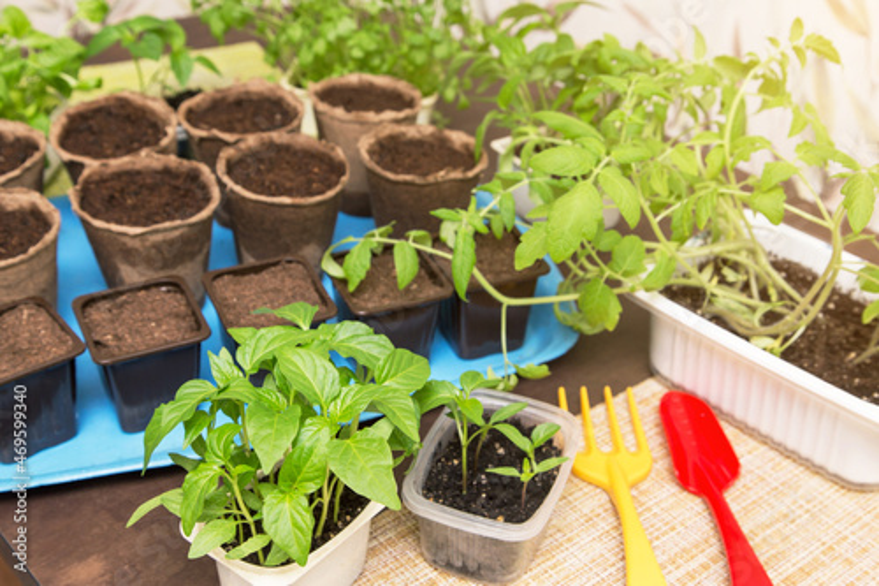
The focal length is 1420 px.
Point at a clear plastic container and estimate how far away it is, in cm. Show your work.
Position in the image: (479, 532)
Endpoints: (447, 571), (542, 402)
Size in the image = √((542 - 447)² + (571 - 402)²) = 194 px
Real size ≈ 9.6 cm
Distance from the camera = focal length · real size / size in the image = 1420 · 9.6 / 194 = 70.3 cm
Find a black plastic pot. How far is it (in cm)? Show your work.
Position in the image: (146, 365)
Endpoints: (134, 432), (159, 278)
Size in the image = √((159 - 134)² + (432 - 278)²) = 156 px
Real size ≈ 8.6 cm
Distance from the camera = focal length · real size / size in the image = 1420 · 8.6 / 156 = 78.3 cm
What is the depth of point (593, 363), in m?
0.86
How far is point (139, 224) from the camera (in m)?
0.89
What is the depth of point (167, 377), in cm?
79.4
